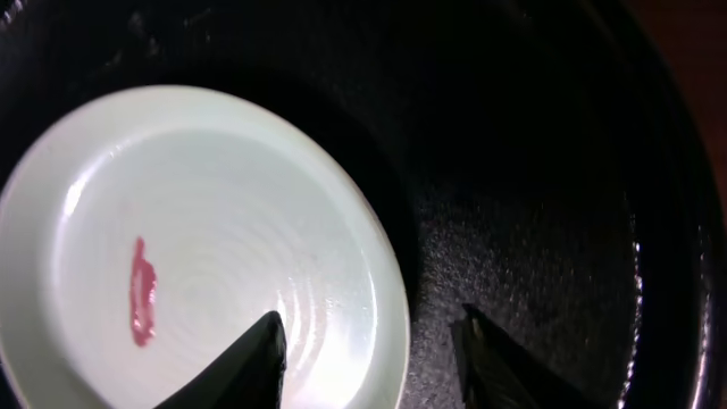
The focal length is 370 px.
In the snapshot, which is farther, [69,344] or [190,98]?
[69,344]

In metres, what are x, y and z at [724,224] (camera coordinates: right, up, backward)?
(0.119, -0.007, -0.119)

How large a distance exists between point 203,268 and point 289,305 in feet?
0.142

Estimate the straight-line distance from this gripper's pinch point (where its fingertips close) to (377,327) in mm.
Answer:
61

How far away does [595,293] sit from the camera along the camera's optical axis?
14.0 centimetres

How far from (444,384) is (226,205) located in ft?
0.397

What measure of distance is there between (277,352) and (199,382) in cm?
3.2

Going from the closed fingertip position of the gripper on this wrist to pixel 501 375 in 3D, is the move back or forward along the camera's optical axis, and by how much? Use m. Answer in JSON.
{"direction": "back", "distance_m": 0.031}

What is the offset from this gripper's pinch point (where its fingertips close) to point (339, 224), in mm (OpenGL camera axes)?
(-8, 26, -56)

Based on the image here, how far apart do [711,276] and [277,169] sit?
159mm

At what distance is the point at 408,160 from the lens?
14.9cm

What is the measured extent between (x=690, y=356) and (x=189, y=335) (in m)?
0.202

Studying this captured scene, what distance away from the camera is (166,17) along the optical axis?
0.157 metres

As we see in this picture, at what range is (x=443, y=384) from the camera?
0.156 metres

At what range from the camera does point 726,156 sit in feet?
0.412

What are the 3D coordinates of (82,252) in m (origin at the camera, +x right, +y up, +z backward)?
(-0.135, -0.024, -0.177)

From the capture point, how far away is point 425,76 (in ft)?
0.466

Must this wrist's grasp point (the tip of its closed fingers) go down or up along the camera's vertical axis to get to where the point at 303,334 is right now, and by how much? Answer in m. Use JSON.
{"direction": "down", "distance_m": 0.022}

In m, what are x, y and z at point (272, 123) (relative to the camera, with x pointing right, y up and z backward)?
(-0.035, 0.032, -0.147)

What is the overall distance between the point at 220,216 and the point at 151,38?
0.083 m

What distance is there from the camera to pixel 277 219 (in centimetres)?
15.6

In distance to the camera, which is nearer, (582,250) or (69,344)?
(582,250)

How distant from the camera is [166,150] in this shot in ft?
0.534

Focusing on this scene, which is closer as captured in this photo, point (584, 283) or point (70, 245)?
point (584, 283)

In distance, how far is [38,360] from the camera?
18.0 centimetres
